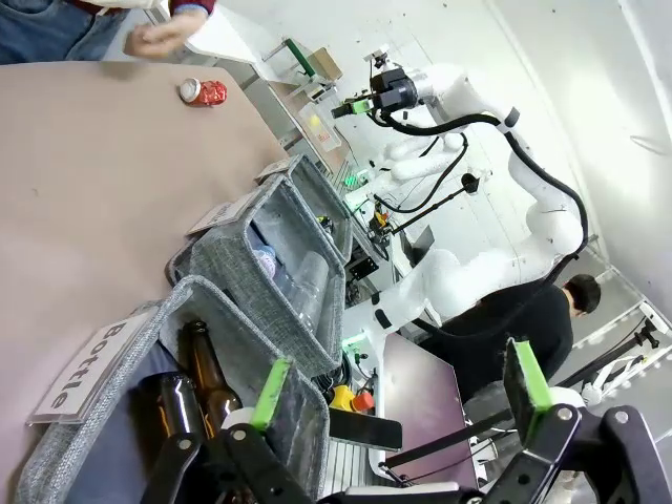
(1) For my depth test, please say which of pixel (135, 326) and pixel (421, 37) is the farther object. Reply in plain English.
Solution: I think pixel (421, 37).
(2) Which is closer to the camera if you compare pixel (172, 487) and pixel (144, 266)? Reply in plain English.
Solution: Pixel (172, 487) sits closer.
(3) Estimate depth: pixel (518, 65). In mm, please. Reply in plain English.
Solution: Depth: 2797 mm.
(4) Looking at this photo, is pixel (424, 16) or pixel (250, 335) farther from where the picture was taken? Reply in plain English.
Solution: It's pixel (424, 16).
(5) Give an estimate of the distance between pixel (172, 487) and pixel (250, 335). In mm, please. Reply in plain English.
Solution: Somewhere around 312 mm.
